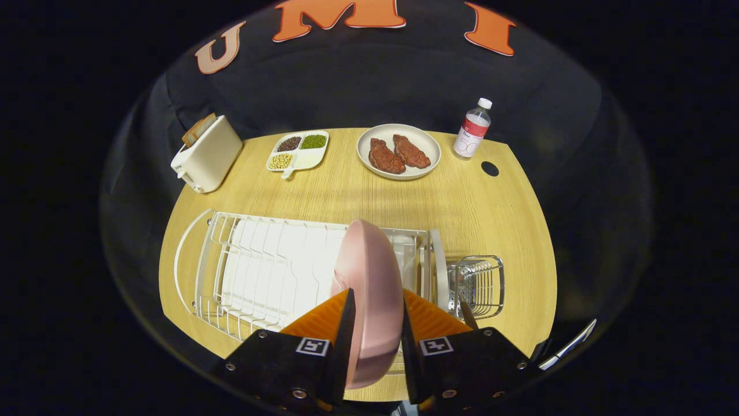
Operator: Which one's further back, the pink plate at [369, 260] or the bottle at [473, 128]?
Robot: My answer is the bottle.
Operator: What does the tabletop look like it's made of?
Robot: light wood or wood laminate
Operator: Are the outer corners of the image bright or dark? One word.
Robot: Dark
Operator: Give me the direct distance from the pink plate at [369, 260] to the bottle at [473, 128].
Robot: About 38.6 cm apart.
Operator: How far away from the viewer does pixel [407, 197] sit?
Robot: Roughly 35.8 cm from the viewpoint.
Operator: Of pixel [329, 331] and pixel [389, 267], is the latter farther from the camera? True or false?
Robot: True
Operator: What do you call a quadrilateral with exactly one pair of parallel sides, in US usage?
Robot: a trapezoid
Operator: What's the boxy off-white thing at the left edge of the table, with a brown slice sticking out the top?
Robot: a toaster
